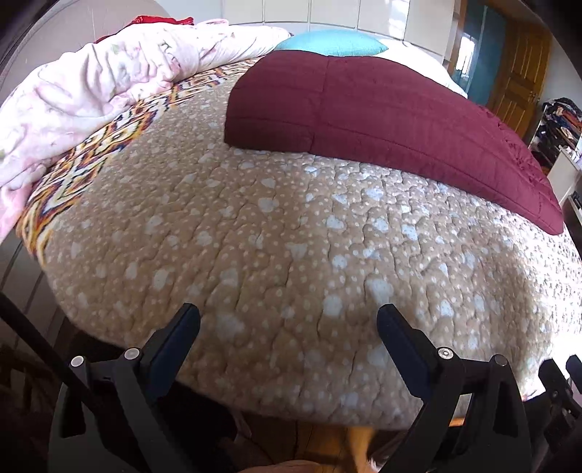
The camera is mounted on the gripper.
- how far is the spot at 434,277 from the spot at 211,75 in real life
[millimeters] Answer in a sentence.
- The distance of the spot at 211,75 from the spot at 434,277 is about 756 mm.
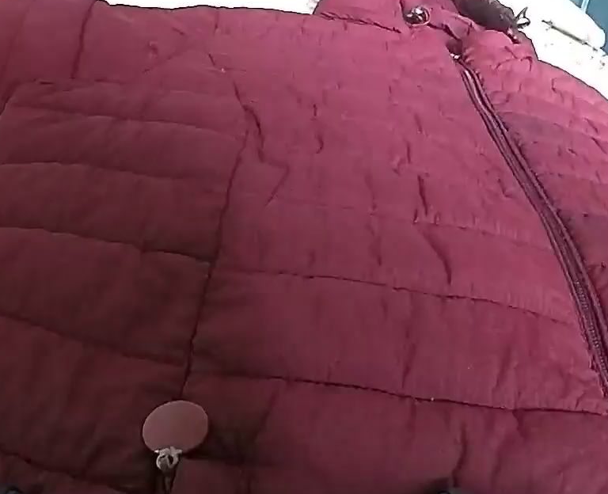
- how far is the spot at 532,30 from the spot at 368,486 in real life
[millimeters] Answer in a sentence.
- The distance of the spot at 368,486 from the spot at 532,30 is about 882 mm.
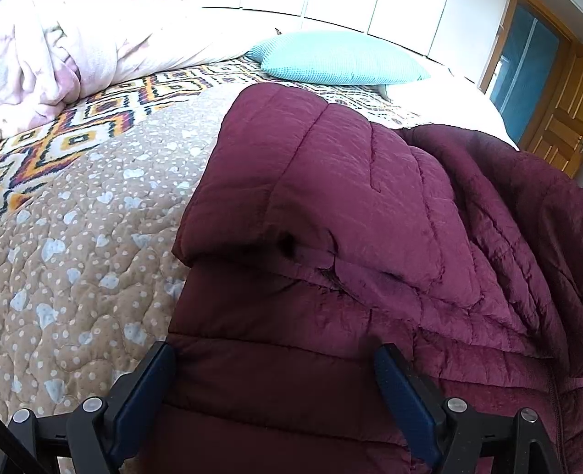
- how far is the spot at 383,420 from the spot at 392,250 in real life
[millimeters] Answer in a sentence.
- The distance of the spot at 392,250 from the spot at 383,420 is about 70 mm.
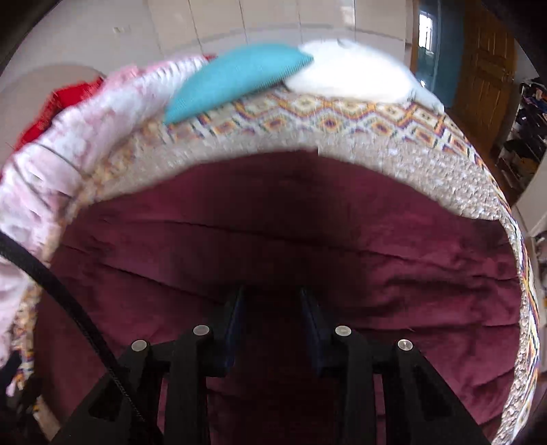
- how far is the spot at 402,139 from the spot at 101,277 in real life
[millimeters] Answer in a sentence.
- The distance of the spot at 101,277 from the spot at 402,139 is about 534 mm.
